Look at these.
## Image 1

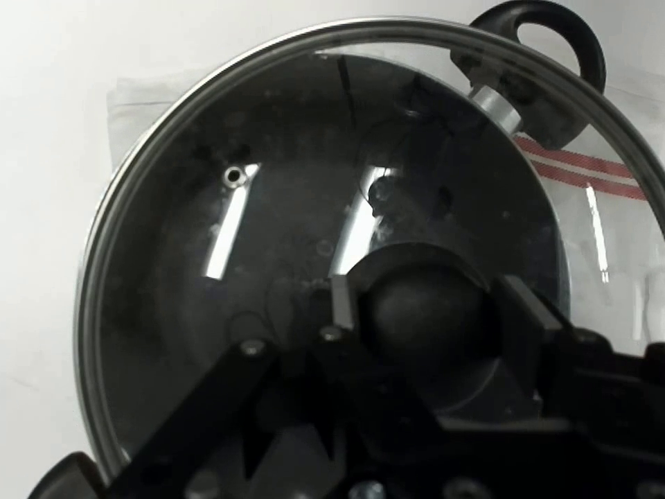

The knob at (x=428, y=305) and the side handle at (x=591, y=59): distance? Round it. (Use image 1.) 19 centimetres
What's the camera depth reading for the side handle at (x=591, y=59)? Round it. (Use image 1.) 26 centimetres
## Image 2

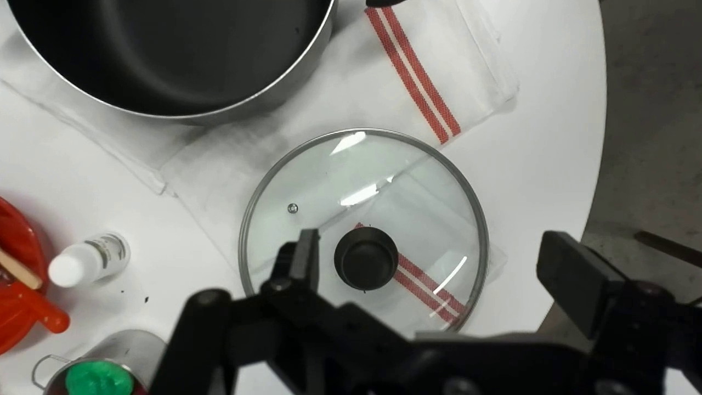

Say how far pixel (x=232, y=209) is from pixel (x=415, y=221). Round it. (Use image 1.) 8 centimetres
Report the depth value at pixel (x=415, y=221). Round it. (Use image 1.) 22 centimetres
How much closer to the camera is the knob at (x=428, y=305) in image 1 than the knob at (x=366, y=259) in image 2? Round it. 21 centimetres
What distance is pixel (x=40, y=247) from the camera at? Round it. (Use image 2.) 38 centimetres
